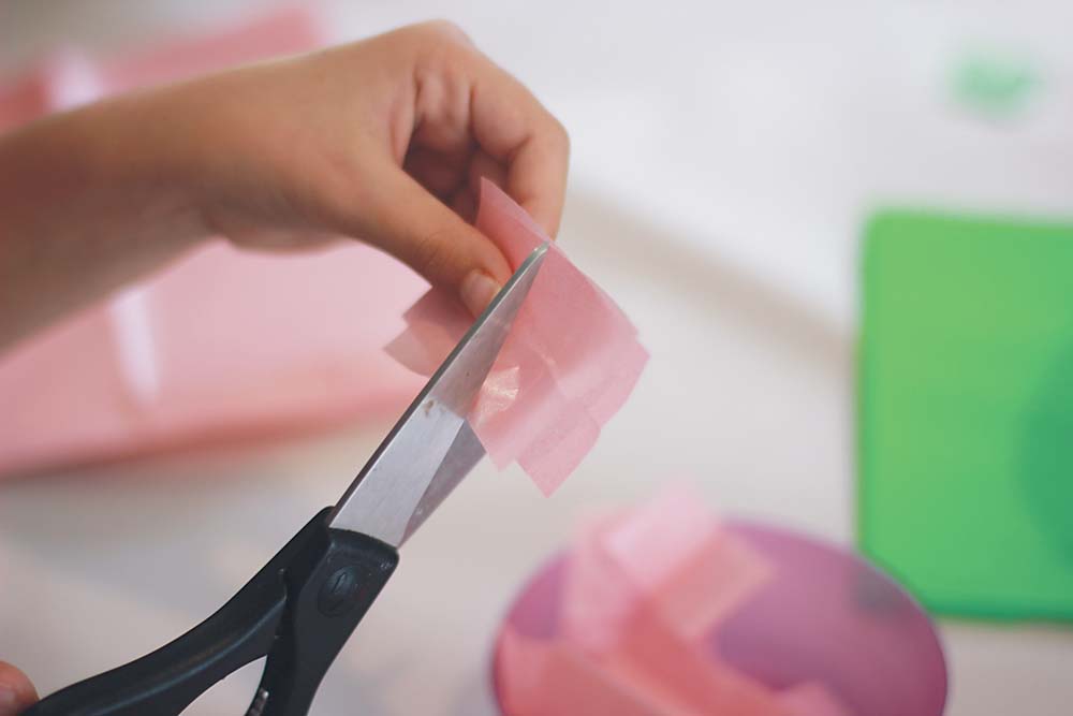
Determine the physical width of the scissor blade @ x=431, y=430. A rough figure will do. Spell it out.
Two centimetres
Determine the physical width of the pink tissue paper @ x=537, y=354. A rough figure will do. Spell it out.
Five centimetres
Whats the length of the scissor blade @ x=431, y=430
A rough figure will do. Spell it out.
Eight centimetres
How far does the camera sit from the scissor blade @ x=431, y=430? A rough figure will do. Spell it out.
Forty centimetres
